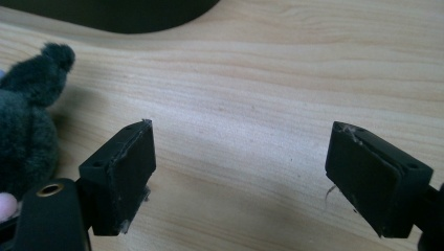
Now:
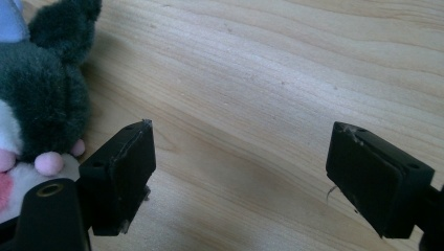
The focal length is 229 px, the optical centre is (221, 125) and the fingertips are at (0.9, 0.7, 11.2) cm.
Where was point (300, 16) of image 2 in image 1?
[257, 51]
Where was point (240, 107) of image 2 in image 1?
[214, 134]
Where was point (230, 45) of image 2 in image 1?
[198, 82]
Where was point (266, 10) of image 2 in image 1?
[226, 51]
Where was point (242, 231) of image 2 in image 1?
out of view
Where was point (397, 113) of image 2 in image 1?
[370, 117]
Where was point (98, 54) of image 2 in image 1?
[72, 106]
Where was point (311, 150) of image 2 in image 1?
[297, 166]
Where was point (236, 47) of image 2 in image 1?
[203, 83]
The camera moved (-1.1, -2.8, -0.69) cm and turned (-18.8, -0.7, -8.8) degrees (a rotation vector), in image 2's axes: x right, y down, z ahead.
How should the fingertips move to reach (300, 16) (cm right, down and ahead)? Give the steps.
Same point in image 1: (257, 51)
Lens distortion: small
With the camera's turn undone = (257, 51) rotated by (18.8, 0.7, 8.8) degrees = (286, -37)
Disparity in y = -37 - 16 = -53 px
Pixels from centre = -37 - 125 = -162 px
Depth = (focal length * move down - pixels from centre * move ahead) / disparity = (229 * (-2.8) - (-162) * (-0.69)) / (-53) = (-641.2 - 111.78) / (-53) = -752.98 / (-53) = 14.2 cm
Right of the camera = (x - centre x) * depth / focal length = (300 - 221) * 14.2 / 229 = 4.9 cm
Down from the camera = (y - centre y) * depth / focal length = (16 - 125) * 14.2 / 229 = -6.8 cm
From the fingertips = (right, down, depth) - fingertips = (4.9, -6.8, 14.2) - (0.9, 0.7, 11.2) = (4.0, -7.5, 3.0) cm
Between the fingers? no
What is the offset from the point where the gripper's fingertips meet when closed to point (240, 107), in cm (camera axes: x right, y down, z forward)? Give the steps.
Same point in image 1: (214, 134)
Lens distortion: small
With the camera's turn undone = (214, 134) rotated by (18.8, 0.7, 8.8) degrees = (221, 56)
Disparity in y = 56 - 107 = -51 px
Pixels from centre = 56 - 125 = -69 px
Depth = (focal length * move down - pixels from centre * move ahead) / disparity = (229 * (-2.8) - (-69) * (-0.69)) / (-51) = (-641.2 - 47.61) / (-51) = -688.81 / (-51) = 13.5 cm
Right of the camera = (x - centre x) * depth / focal length = (240 - 221) * 13.5 / 229 = 1.1 cm
Down from the camera = (y - centre y) * depth / focal length = (107 - 125) * 13.5 / 229 = -1.1 cm
From the fingertips = (right, down, depth) - fingertips = (1.1, -1.1, 13.5) - (0.9, 0.7, 11.2) = (0.2, -1.8, 2.3) cm
Between the fingers? no
